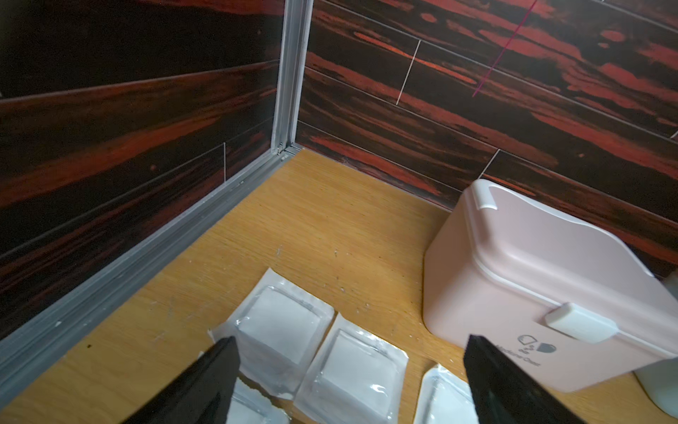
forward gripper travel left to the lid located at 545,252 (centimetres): 13
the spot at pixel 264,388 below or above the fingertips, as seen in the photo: below
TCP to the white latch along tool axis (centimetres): 9
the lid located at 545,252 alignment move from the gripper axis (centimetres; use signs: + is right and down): [+19, +5]
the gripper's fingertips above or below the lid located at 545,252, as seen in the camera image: below
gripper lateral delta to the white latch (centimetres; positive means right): +21
